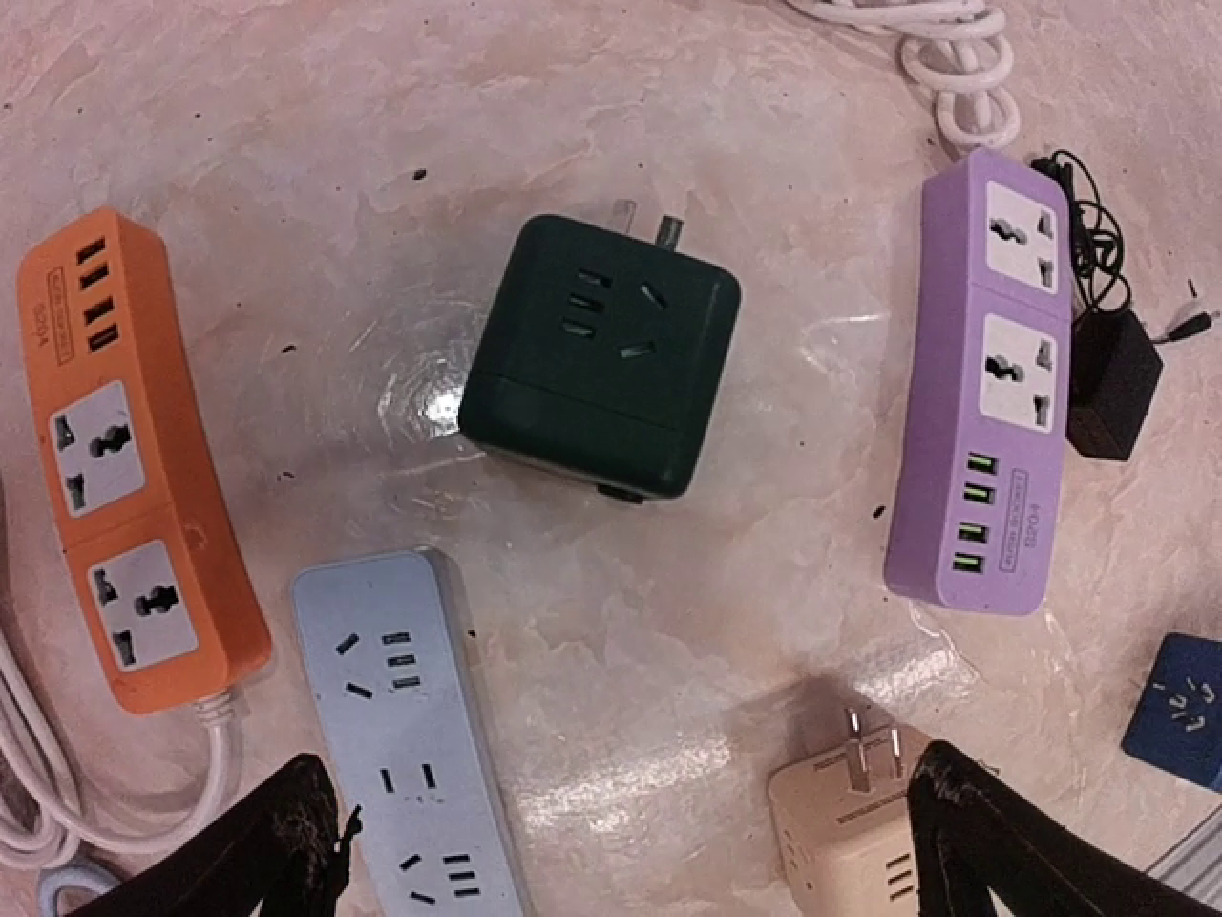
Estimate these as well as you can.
Which side of the purple power strip near x=974, y=520, right or left, should a spoon go if it must sit between the purple power strip near x=974, y=520 and the black cube adapter near x=600, y=358 in the picture?
(a) left
(b) right
a
Camera's view: is leftward or rightward the way to push the black cube adapter near x=600, y=358 so it ends up touching the beige cube adapter near x=842, y=801?
(a) rightward
(b) leftward
a
Reading the picture as a north-up map, is the beige cube adapter near x=842, y=801 further north than the purple power strip near x=974, y=520?
(a) no
(b) yes
a
